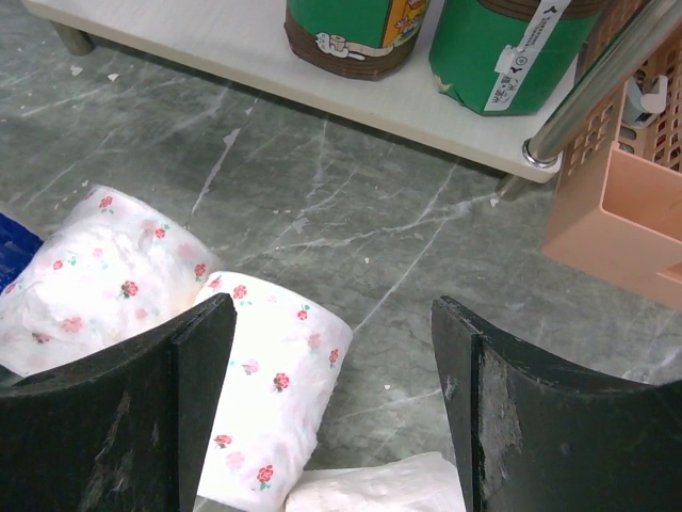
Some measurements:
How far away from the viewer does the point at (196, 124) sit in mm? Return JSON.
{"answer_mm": 408}
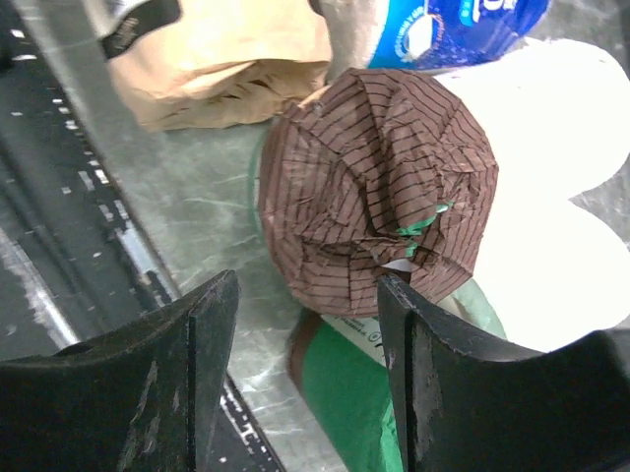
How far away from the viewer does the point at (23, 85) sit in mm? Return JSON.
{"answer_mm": 208}
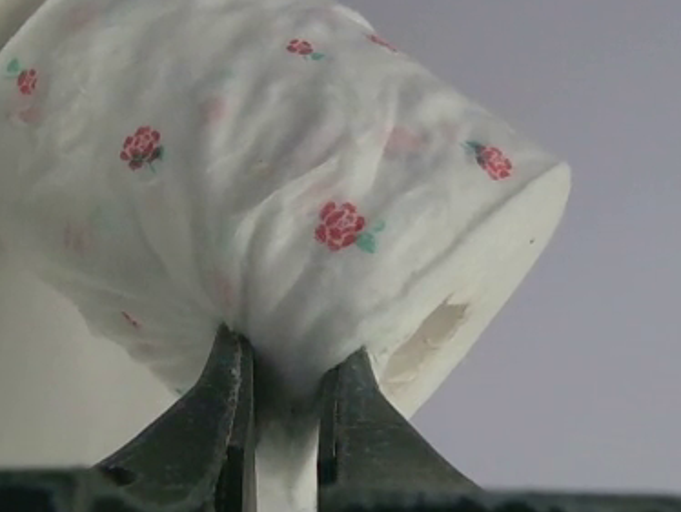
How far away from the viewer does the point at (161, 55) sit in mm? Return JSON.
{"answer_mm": 147}
